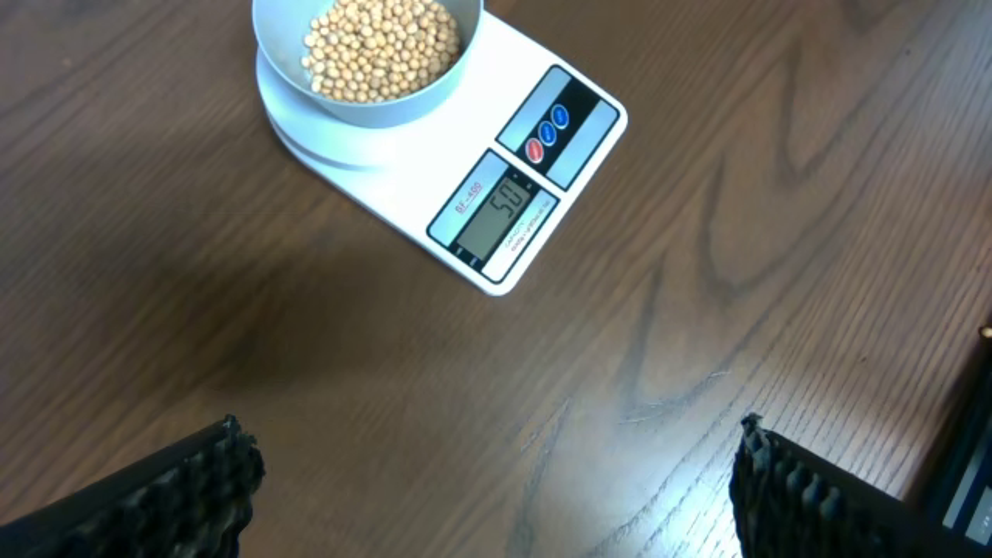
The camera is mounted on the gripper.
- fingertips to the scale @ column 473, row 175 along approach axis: 233 millimetres
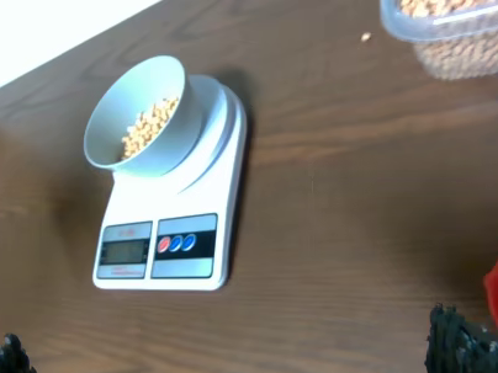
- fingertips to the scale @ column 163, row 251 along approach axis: 237 millimetres
